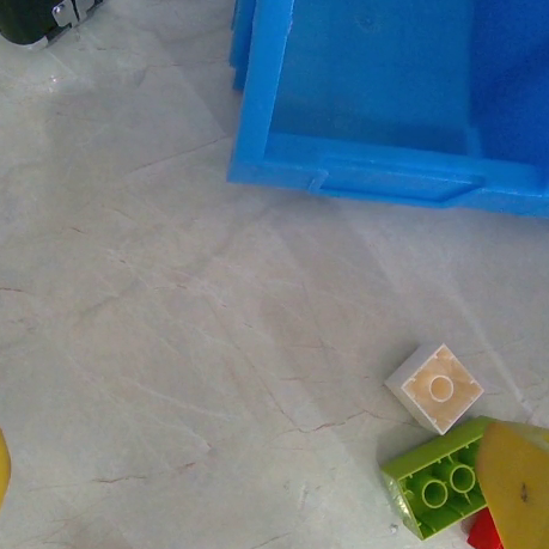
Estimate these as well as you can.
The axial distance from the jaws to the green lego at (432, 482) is 9.0 centimeters.
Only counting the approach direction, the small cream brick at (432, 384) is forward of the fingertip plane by 11.5 centimeters.
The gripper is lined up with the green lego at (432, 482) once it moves 9.4 centimeters right and 11.8 centimeters down.
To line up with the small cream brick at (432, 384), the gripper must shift right.
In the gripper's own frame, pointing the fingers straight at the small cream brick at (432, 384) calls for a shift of 9.5 centimeters right and 7.9 centimeters down.
